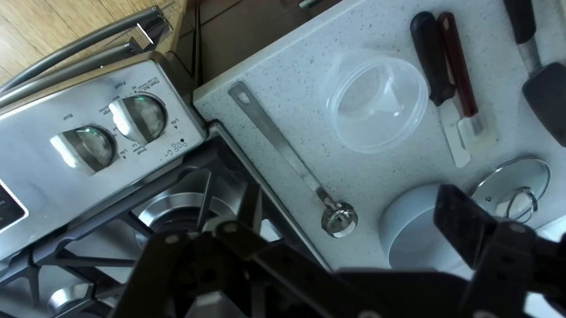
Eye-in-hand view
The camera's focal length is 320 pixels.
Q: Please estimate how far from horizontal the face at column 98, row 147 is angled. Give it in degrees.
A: 35
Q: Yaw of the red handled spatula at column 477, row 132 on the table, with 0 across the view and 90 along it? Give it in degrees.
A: 54
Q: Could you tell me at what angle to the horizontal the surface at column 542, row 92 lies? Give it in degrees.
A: 36
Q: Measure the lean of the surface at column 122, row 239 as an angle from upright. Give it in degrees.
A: 83
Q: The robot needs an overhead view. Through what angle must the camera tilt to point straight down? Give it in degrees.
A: 36
